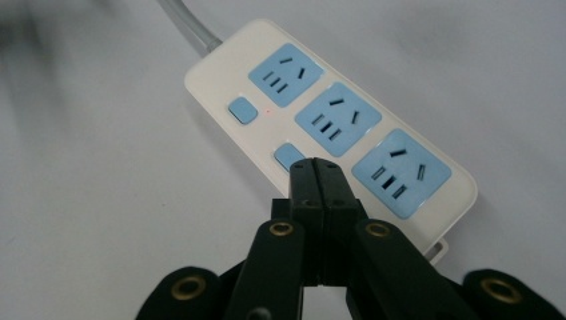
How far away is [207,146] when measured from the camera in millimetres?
195

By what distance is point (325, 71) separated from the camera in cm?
16.5

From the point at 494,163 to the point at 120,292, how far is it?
22.6cm

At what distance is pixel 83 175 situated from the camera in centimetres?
20.4

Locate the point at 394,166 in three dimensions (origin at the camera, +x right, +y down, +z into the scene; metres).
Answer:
(0.054, 0.003, 0.139)

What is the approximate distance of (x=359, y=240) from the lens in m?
0.07

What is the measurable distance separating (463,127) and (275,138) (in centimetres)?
11.2

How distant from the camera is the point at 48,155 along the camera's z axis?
0.22 m

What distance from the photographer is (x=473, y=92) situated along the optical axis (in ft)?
0.58

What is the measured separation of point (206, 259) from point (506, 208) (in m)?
0.17

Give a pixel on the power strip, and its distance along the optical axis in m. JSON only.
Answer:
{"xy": [331, 123], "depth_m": 0.153}

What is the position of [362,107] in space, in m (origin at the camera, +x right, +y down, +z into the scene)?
(0.042, -0.028, 0.153)

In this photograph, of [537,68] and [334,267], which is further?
[537,68]

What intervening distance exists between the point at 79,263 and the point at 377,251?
19.4cm

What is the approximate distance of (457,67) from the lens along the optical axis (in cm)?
18.5

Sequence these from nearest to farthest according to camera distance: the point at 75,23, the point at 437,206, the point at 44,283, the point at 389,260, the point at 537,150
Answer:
the point at 389,260 → the point at 437,206 → the point at 537,150 → the point at 44,283 → the point at 75,23

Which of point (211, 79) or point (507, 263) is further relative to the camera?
point (211, 79)

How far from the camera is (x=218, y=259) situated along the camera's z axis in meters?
0.17
